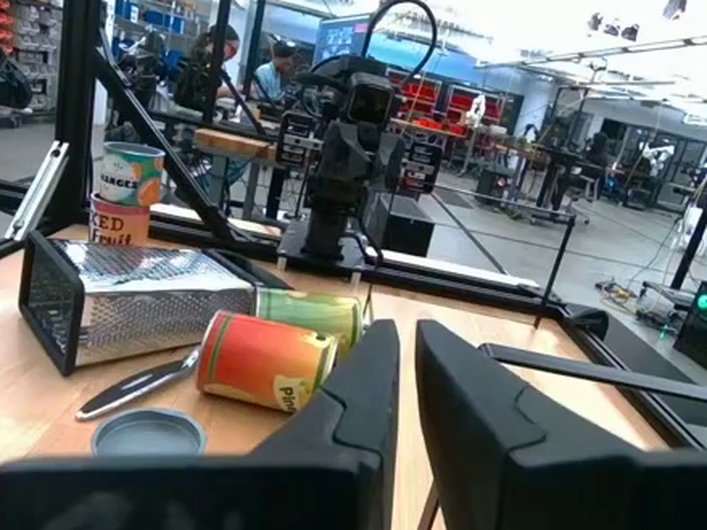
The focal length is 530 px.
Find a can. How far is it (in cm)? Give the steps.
Pixel: (266, 358)
Opposite edges: (256, 404), (275, 322)
Apparent size = sqrt((275 - 256)^2 + (404 - 322)^2) = 84 px
True size: about 6.4 cm
Distance from the camera = focal length * true size / apparent size = 530 * 6.4 / 84 = 40.4 cm
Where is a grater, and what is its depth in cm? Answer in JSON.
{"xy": [116, 300], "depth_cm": 42.5}
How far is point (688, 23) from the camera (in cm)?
455.0
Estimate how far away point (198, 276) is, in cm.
49.9
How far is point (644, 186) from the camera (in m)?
4.91
